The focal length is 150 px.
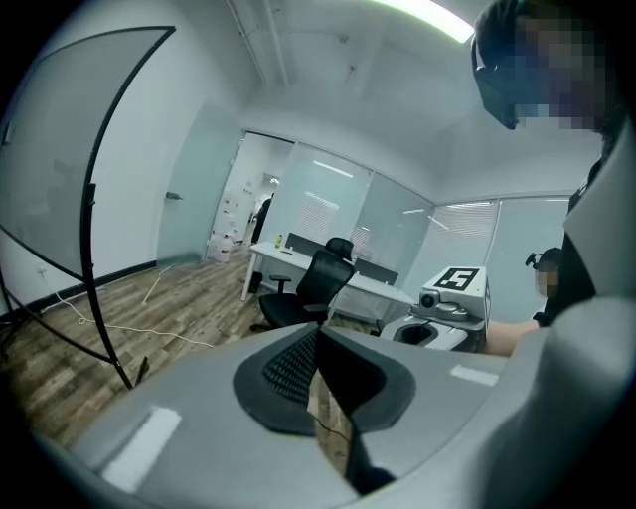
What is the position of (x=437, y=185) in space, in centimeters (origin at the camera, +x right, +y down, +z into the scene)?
(222.8, -125.6, 221.9)

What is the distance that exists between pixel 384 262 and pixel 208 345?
2.614 m

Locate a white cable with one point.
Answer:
(150,330)

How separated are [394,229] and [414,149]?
1534 mm

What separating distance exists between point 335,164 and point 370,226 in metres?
1.149

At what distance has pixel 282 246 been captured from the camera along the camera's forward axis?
7.646ft

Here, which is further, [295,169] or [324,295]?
[295,169]

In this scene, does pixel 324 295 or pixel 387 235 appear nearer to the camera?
pixel 324 295

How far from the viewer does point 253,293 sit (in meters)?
2.103

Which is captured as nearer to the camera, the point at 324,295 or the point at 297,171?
the point at 324,295

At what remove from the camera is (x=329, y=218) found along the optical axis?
7.618ft

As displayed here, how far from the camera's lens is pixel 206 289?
5.492ft

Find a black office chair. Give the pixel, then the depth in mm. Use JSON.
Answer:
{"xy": [313, 282], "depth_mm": 1628}

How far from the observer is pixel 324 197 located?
227.1 cm

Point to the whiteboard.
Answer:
(55, 150)

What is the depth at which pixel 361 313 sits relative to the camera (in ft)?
8.114

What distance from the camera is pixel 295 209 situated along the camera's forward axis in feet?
7.470

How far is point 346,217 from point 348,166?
83.7 cm

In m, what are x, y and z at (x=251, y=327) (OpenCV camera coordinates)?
(-0.707, 0.805, 1.445)

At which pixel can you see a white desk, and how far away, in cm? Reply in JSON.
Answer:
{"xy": [288, 257], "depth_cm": 191.8}

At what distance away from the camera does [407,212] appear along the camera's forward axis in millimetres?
2338
